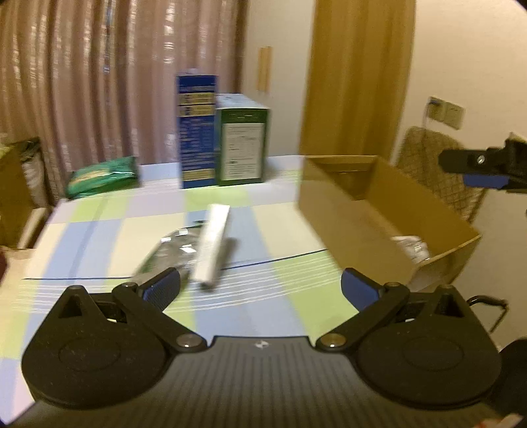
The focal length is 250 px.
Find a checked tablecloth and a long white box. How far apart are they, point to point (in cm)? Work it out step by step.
Checked tablecloth: pixel (283, 289), depth ≈ 37.3 cm
Long white box: pixel (213, 243), depth ≈ 36.2 cm
Difference across the image ≈ 13.0 cm
Depth difference = 37.3 − 36.2 = 1.1 cm
Total distance = √(difference across the image² + depth difference²) = √(13.0² + 1.1²) = 13.0 cm
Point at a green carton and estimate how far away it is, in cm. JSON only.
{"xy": [243, 141], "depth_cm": 57.7}
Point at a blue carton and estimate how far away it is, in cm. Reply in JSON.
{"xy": [197, 131], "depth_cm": 53.4}
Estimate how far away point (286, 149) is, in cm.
94.7
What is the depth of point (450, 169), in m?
0.153
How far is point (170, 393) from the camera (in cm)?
4.0
